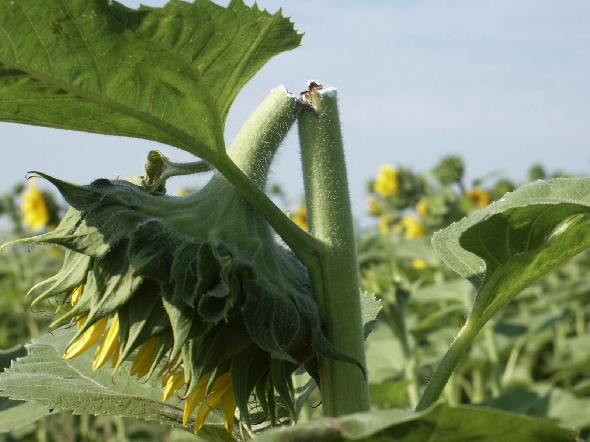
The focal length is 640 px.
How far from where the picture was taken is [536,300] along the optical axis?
5602mm

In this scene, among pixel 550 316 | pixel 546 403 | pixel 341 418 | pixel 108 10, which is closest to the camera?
pixel 341 418

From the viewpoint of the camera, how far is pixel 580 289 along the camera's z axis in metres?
4.51

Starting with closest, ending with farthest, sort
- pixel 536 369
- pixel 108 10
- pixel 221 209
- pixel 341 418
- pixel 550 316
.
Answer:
1. pixel 341 418
2. pixel 108 10
3. pixel 221 209
4. pixel 550 316
5. pixel 536 369

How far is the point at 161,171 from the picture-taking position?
967 mm

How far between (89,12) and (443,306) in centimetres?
366

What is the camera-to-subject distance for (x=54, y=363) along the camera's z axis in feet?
3.65

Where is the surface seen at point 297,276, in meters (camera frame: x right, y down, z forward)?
(0.00, 0.07, 0.86)

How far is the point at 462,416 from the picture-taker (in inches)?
21.6

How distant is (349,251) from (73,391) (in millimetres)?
461

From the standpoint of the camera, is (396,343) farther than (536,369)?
No

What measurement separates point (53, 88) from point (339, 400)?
544 mm

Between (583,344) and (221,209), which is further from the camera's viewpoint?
(583,344)

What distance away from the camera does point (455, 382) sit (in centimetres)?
375

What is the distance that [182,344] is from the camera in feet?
2.42

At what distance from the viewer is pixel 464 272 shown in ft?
3.54

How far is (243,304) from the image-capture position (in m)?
0.76

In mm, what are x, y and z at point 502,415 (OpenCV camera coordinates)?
(176, 166, 542)

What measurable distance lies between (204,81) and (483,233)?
0.41 metres

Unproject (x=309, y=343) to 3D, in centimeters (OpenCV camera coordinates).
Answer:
(2, 16, 82)

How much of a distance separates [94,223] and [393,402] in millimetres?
2148

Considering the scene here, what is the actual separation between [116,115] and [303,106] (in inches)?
10.1
